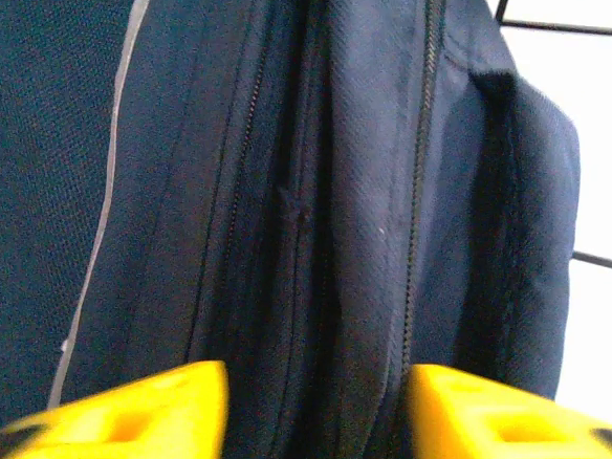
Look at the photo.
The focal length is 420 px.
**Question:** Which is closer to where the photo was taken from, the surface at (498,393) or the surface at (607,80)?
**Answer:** the surface at (498,393)

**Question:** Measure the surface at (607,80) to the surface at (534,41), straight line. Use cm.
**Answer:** Straight line: 3.5 centimeters.

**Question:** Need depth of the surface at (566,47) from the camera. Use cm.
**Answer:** Somewhere near 18.1 centimeters.

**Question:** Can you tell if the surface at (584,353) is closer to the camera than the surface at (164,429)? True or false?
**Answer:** False.

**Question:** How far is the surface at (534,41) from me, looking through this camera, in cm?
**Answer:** It's 18.6 centimeters away.

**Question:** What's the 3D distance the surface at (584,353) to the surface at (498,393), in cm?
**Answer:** About 10.7 centimeters.

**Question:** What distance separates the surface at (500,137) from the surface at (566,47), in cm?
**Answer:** ~9.3 centimeters

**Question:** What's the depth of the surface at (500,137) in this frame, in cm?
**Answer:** 12.8 centimeters or so.

